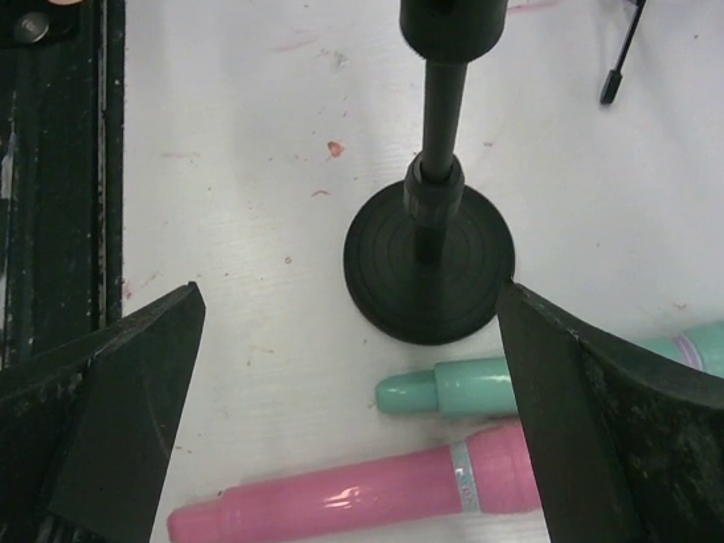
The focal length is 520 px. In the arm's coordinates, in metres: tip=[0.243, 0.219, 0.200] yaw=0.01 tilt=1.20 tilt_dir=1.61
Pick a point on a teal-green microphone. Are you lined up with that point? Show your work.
Teal-green microphone: pixel (473, 386)
Spot straight below the gripper: (381, 355)
Error right in the image ~ 0.052 m
Error up in the image ~ -0.021 m
Image right, in the arm's axes = (cos(yaw), sin(yaw)) = (cos(0.01), sin(0.01)) = (1.000, 0.010)
Image up, in the arm's axes = (-sin(yaw), cos(yaw)) = (-0.010, 1.000)
Move = error right * image right + error up * image up = 0.052 * (1.000, 0.010) + (-0.021) * (-0.010, 1.000) = (0.052, -0.020) m
New position = tip + move = (0.243, 0.219) + (0.052, -0.020) = (0.295, 0.199) m
Distance to move = sqrt(0.052**2 + (-0.020)**2) = 0.056 m
Lined up (within 0.02 m)? 0.056 >= 0.02, so no
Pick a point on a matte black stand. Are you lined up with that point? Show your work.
Matte black stand: pixel (430, 260)
Spot straight below the gripper: (381, 355)
Error right in the image ~ 0.033 m
Error up in the image ~ 0.055 m
Image right, in the arm's axes = (cos(yaw), sin(yaw)) = (cos(0.01), sin(0.01)) = (1.000, 0.010)
Image up, in the arm's axes = (-sin(yaw), cos(yaw)) = (-0.010, 1.000)
Move = error right * image right + error up * image up = 0.033 * (1.000, 0.010) + 0.055 * (-0.010, 1.000) = (0.032, 0.055) m
New position = tip + move = (0.243, 0.219) + (0.032, 0.055) = (0.275, 0.274) m
Distance to move = sqrt(0.032**2 + 0.055**2) = 0.064 m
Lined up (within 0.02 m)? 0.064 >= 0.02, so no
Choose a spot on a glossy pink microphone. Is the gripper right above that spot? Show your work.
Glossy pink microphone: pixel (340, 498)
Spot straight below the gripper: (381, 355)
Error right in the image ~ -0.022 m
Error up in the image ~ -0.078 m
Image right, in the arm's axes = (cos(yaw), sin(yaw)) = (cos(0.01), sin(0.01)) = (1.000, 0.010)
Image up, in the arm's axes = (-sin(yaw), cos(yaw)) = (-0.010, 1.000)
Move = error right * image right + error up * image up = -0.022 * (1.000, 0.010) + (-0.078) * (-0.010, 1.000) = (-0.021, -0.078) m
New position = tip + move = (0.243, 0.219) + (-0.021, -0.078) = (0.222, 0.141) m
Distance to move = sqrt((-0.021)**2 + (-0.078)**2) = 0.081 m
Lined up (within 0.02 m)? 0.081 >= 0.02, so no
